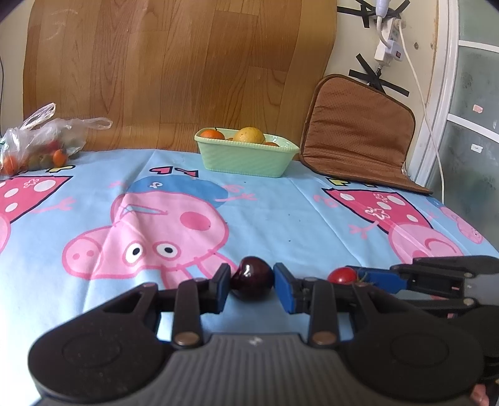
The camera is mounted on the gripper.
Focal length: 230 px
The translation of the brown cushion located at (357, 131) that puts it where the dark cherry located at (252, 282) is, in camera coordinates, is 269 millimeters to the left, 258 millimeters down and 394 millimeters back.
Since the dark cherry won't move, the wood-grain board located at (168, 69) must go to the right in the image to meet it.
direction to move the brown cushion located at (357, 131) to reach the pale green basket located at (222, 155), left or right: left
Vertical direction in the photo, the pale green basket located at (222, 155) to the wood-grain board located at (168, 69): up.
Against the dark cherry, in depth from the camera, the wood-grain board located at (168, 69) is farther.
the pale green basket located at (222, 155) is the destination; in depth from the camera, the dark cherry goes farther
